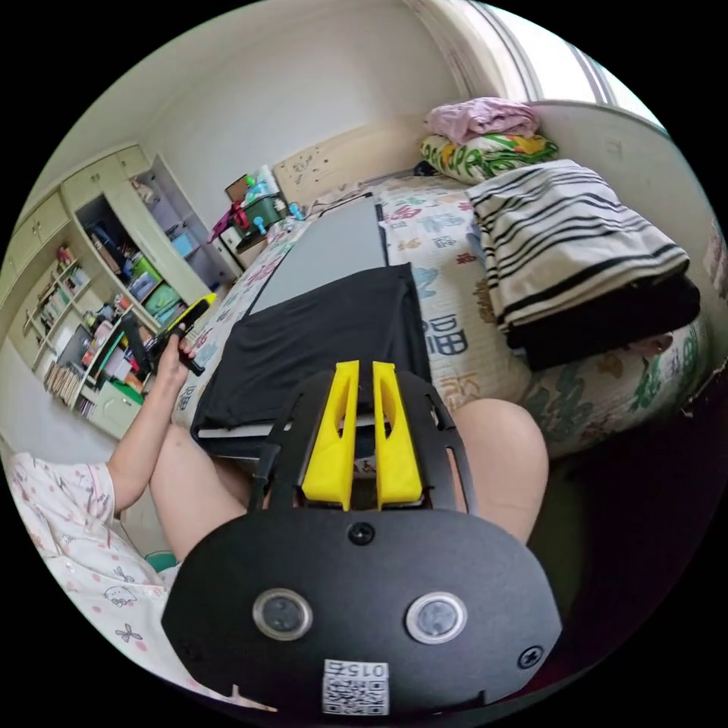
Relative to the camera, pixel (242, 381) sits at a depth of 67.0 cm.
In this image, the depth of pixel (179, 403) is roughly 84.5 cm.
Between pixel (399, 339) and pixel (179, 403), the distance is 110.4 cm.
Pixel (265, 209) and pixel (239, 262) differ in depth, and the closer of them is pixel (265, 209).
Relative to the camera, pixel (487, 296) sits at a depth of 55.2 cm.
